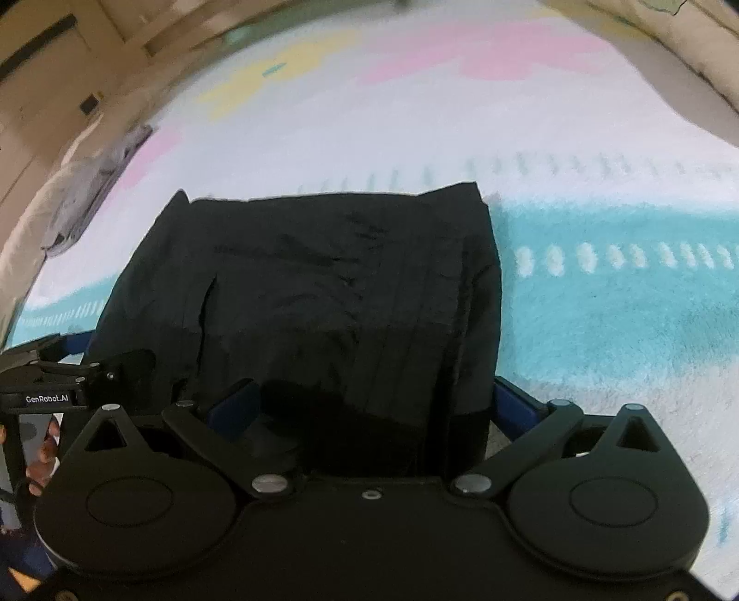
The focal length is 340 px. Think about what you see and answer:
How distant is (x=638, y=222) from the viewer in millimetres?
154

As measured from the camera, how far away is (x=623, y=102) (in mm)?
203

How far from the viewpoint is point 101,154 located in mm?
533

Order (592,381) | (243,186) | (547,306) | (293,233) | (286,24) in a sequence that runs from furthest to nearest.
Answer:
(286,24)
(243,186)
(293,233)
(547,306)
(592,381)

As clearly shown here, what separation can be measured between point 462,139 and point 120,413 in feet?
0.828

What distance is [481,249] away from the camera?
0.505 feet

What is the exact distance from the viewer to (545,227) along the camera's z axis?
0.560 feet

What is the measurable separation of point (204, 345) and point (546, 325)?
0.559ft

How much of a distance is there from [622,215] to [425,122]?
0.168 meters

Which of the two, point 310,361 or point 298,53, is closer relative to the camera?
point 310,361

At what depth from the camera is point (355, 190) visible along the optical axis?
229mm

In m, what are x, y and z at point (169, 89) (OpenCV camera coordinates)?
(-0.635, -0.659, 0.742)

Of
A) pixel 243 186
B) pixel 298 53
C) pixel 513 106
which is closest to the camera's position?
pixel 513 106

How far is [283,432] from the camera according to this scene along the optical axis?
13.5cm

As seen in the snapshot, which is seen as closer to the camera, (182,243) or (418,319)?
(418,319)

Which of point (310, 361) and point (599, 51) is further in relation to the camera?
point (599, 51)

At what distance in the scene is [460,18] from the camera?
0.378 m

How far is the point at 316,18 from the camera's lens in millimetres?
609

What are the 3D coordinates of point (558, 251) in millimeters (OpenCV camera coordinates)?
(93, -30, 162)

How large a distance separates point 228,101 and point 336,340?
20.14 inches

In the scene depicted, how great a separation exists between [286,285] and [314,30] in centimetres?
68.6

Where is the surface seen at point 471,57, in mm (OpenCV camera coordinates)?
(100, -274, 295)

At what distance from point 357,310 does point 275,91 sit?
40.7 cm
